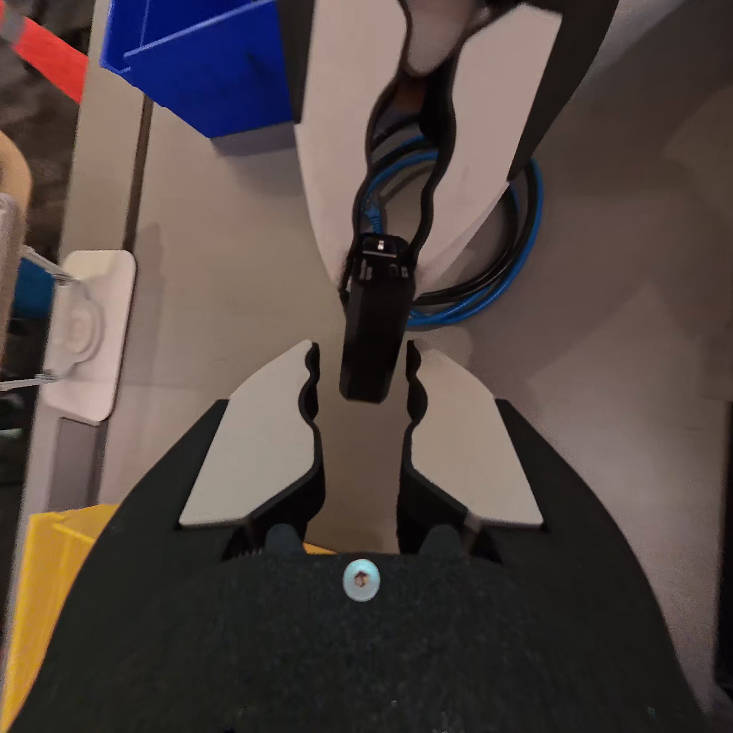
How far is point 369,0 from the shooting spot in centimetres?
8.5

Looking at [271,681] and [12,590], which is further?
[12,590]

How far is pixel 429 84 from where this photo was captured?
0.412ft

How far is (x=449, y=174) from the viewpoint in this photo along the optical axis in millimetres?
105

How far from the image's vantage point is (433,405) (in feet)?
0.30

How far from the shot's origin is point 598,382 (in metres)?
0.21

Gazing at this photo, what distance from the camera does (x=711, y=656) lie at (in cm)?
17.5

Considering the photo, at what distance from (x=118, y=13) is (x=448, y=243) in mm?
414

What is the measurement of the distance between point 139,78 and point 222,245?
150mm

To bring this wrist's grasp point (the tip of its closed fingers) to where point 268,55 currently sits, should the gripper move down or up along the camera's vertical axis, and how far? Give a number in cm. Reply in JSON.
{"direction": "up", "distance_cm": 23.8}

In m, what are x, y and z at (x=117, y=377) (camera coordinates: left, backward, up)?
(0.319, -0.394, -0.014)

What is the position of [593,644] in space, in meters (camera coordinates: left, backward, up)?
(-0.031, -0.043, -0.038)

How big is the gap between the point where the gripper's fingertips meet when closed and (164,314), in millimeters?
339

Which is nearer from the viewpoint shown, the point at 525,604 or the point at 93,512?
the point at 525,604

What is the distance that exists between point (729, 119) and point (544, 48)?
8.29 inches

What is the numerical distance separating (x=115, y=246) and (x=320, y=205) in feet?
1.52

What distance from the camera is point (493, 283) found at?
23.3 cm

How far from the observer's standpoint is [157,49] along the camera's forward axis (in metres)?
0.25

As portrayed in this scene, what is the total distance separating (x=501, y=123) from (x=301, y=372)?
10.3 centimetres

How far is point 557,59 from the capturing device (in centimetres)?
9.1

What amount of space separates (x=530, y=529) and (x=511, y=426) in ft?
0.09

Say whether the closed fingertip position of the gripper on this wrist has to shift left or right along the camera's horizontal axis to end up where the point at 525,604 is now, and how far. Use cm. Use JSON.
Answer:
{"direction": "right", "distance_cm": 2.5}

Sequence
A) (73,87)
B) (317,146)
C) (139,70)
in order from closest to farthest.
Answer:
(317,146), (139,70), (73,87)

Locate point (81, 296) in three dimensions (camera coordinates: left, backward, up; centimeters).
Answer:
(39.4, -42.5, 9.6)

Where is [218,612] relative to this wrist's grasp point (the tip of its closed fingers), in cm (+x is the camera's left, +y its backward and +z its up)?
(2.0, 9.8, -4.6)

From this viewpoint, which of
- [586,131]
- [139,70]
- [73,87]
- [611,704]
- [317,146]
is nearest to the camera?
[611,704]

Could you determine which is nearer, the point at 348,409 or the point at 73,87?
the point at 348,409
